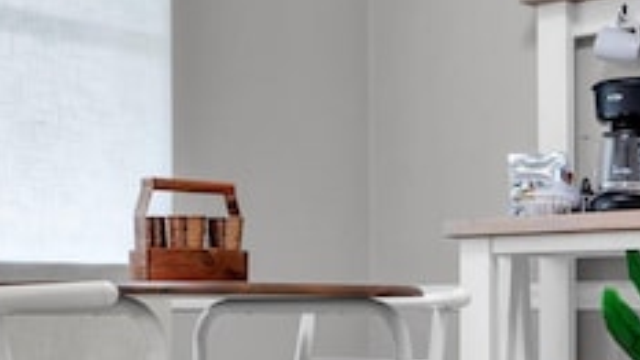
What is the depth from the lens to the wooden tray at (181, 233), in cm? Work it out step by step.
Opposite edges: (130, 253), (248, 254)
Real size parallel to the image plane ≈ 16.1 cm
Apparent size = sqrt((248 - 130)^2 + (254 - 253)^2) = 118 px
Focal length ≈ 1270 px
Distance from the camera = focal length * real size / apparent size = 1270 * 16.1 / 118 = 173.3 cm
